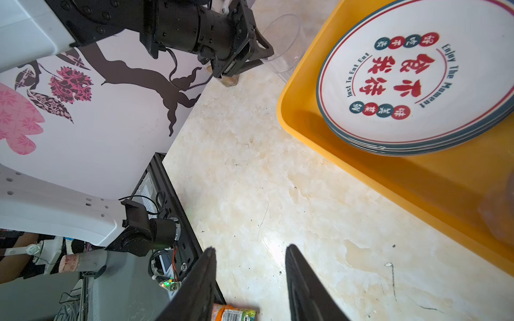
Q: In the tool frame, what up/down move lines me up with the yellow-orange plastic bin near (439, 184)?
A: 3.3 centimeters down
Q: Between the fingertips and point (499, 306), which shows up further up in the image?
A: the fingertips
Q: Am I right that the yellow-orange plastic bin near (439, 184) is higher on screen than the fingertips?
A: yes
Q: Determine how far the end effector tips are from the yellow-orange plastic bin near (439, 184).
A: 23.9 centimeters
